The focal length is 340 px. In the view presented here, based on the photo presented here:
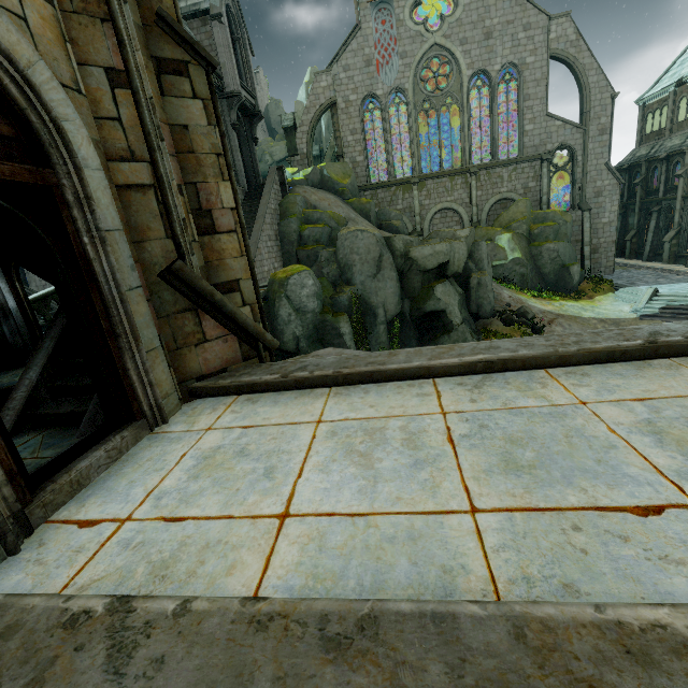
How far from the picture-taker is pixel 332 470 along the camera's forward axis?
9.48 ft

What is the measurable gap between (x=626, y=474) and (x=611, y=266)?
120ft

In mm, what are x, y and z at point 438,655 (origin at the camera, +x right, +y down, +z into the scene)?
(368, 1217, 1346)

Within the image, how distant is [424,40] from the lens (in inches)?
1075

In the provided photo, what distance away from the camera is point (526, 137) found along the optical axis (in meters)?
28.5

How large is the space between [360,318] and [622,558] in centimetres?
1673

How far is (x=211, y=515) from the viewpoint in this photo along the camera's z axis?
2594 mm

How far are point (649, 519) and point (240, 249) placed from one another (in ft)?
22.2

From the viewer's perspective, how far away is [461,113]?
2859 cm

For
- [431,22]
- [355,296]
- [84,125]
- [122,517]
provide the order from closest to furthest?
[122,517] < [84,125] < [355,296] < [431,22]

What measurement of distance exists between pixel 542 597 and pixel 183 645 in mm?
1706

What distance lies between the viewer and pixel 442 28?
26891 millimetres

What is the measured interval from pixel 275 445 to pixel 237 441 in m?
0.48

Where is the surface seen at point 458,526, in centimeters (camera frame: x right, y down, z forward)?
(72, 115, 218)

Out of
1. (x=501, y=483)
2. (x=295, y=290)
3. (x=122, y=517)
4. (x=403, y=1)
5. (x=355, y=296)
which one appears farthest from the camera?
(x=403, y=1)

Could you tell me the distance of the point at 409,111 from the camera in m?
28.9

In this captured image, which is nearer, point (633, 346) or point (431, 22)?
point (633, 346)

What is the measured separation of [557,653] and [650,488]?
5.01 ft

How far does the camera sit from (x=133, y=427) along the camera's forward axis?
3803mm

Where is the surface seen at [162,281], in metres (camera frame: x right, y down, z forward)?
(-2.29, -0.79, 4.34)

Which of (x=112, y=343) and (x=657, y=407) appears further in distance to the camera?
(x=112, y=343)

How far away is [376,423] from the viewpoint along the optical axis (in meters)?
3.50

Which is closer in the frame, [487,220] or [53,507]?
[53,507]
